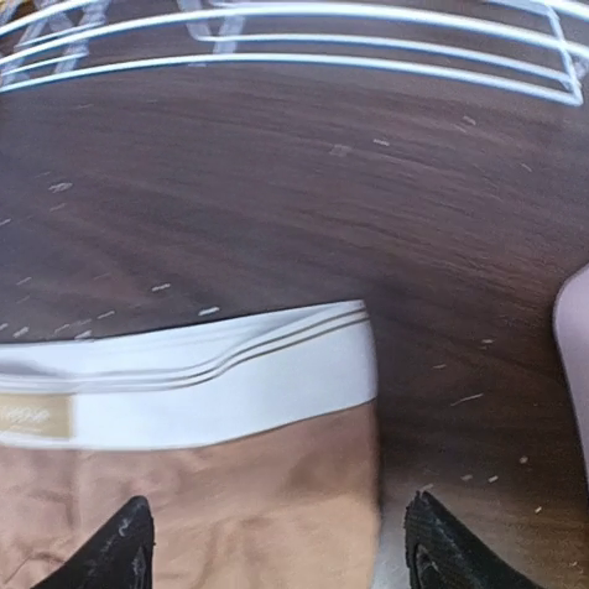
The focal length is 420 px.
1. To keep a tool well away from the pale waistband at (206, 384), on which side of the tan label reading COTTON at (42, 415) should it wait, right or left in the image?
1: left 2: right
1
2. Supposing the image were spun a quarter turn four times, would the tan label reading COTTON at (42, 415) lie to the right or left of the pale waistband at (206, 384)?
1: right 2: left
2
